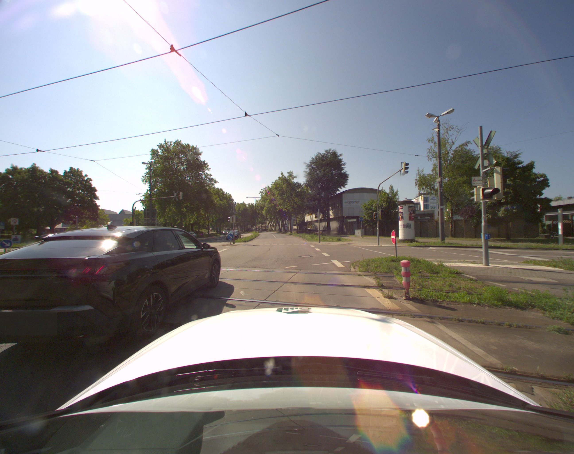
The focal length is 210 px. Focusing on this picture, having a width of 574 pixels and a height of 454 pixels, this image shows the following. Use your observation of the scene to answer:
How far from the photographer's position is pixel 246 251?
13.6 m

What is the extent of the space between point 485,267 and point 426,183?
67.0ft

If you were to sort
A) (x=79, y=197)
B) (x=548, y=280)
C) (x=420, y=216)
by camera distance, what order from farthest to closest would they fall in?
(x=420, y=216), (x=79, y=197), (x=548, y=280)

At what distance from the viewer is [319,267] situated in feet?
27.1

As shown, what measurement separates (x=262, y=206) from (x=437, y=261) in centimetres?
7043

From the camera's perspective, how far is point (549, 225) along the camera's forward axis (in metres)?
24.5

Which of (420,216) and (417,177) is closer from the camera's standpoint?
(417,177)

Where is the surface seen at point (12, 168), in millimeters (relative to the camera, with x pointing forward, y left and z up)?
(33174, 43021, 8660)

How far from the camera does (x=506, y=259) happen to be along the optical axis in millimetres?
9301

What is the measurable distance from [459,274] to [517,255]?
7.36 meters

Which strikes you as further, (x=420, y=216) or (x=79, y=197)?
(x=420, y=216)

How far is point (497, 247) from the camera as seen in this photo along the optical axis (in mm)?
15171

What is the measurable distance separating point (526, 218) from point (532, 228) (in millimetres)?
4978

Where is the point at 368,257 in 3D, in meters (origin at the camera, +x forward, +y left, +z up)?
(9.45, -3.39, -1.36)

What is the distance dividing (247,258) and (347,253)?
557cm

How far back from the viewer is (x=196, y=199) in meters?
37.9

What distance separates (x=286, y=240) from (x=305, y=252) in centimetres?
1259

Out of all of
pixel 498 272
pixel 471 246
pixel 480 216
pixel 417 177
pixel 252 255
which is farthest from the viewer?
pixel 417 177

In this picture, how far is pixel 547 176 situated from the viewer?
1842 cm

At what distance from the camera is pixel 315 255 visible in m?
11.3

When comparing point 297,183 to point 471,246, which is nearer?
point 471,246

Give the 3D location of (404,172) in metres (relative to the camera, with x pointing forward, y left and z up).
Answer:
(14.60, -7.72, 3.55)

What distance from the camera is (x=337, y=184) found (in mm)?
42884
